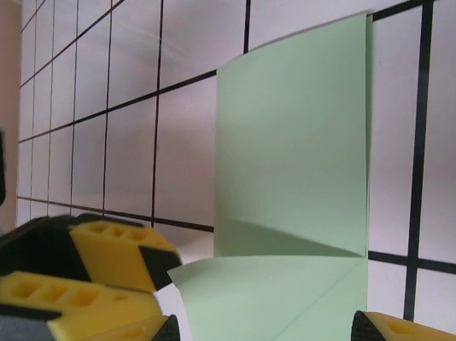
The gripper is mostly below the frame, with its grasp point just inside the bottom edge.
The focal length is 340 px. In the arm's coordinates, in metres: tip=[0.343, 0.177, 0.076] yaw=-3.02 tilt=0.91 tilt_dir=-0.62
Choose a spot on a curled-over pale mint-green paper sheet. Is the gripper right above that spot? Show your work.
Curled-over pale mint-green paper sheet: pixel (271, 304)
Going straight down, the gripper lands at: (373, 300)
Error right in the image ≈ -0.058 m
Error up in the image ≈ -0.008 m
Image right, in the arm's axes = (cos(yaw), sin(yaw)) = (cos(-3.02), sin(-3.02)) = (-0.993, -0.121)
Image up, in the arm's axes = (-sin(yaw), cos(yaw)) = (0.121, -0.993)
Move = error right × image right + error up × image up = -0.058 × (-0.993, -0.121) + (-0.008) × (0.121, -0.993) = (0.057, 0.015) m
New position = tip + move = (0.343, 0.177) + (0.057, 0.015) = (0.400, 0.192) m
Distance to move = √(0.057² + 0.015²) = 0.059 m
Lined up (within 0.02 m)? 0.059 ≥ 0.02, so no
